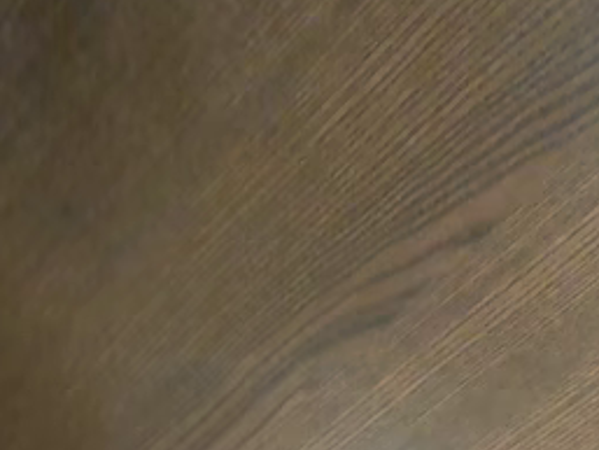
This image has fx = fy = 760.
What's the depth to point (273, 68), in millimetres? 270 mm or so.
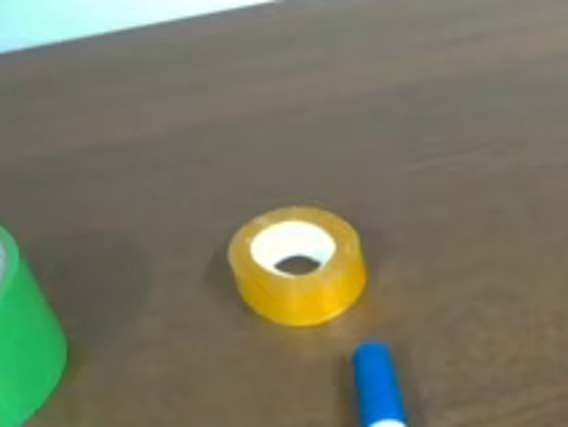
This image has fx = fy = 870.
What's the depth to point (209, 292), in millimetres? 380 mm or so.
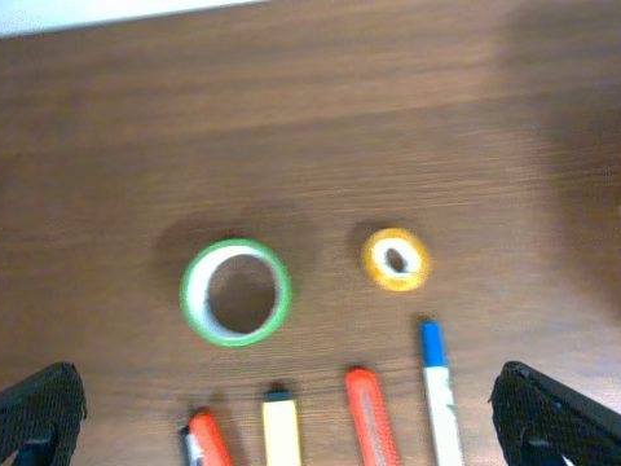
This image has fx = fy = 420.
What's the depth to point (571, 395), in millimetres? 77 mm or so.
